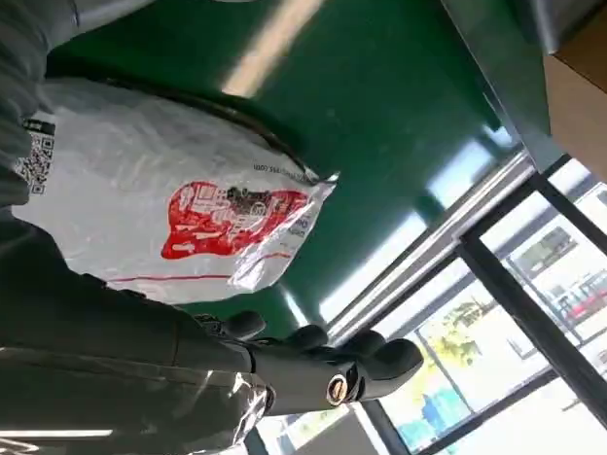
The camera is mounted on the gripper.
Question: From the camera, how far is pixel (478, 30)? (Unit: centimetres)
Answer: Its depth is about 30.6 centimetres.

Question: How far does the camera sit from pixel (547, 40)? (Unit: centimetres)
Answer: 30.9 centimetres or so.

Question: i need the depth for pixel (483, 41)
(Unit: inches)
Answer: It's roughly 12.5 inches from the lens.

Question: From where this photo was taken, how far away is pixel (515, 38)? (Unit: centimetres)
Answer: The camera is 33.0 centimetres from pixel (515, 38).

